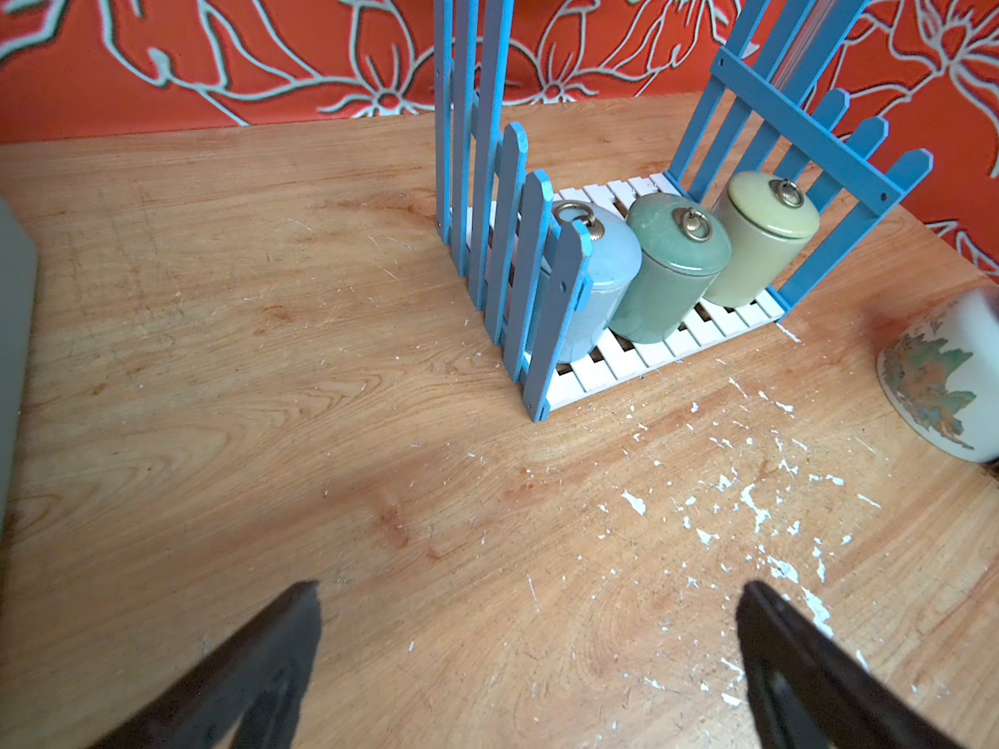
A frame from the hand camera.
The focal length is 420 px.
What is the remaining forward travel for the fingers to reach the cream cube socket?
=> cream cube socket not found
Give the pixel coordinates of the cream leaf-painted canister.
=> (987, 382)
